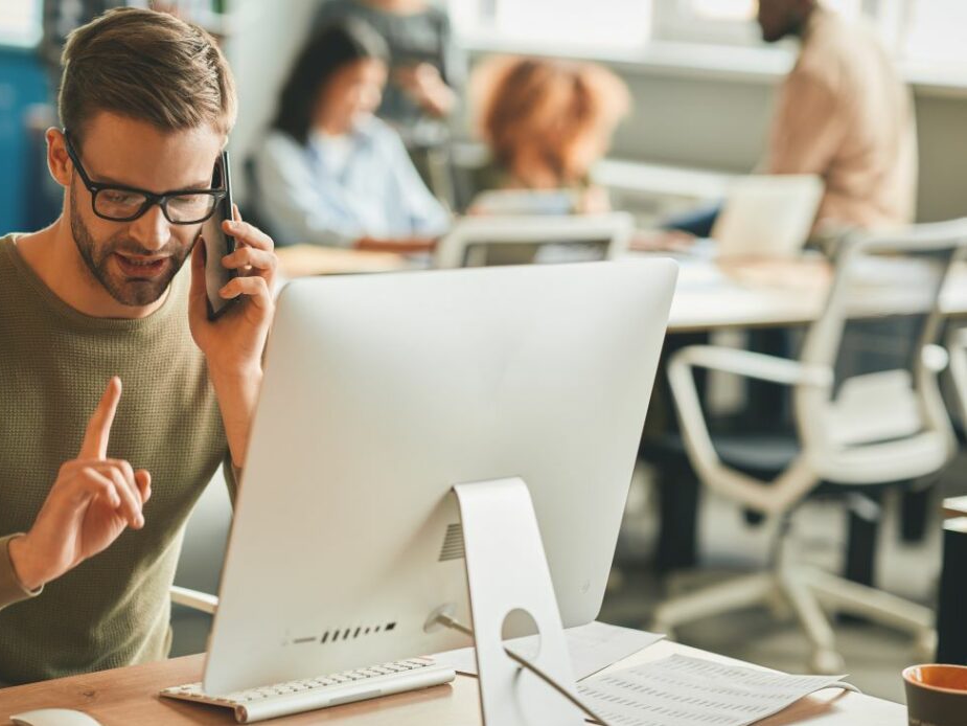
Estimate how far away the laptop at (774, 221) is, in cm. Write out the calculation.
Endpoints: (718, 215), (816, 215)
Physical span ≈ 25.8 cm
Span in pixels = 816 - 718 = 98 px
Focal length ≈ 1550 px
Distance = focal length · physical span / span in pixels = 1550 · 25.8 / 98 = 408.1 cm
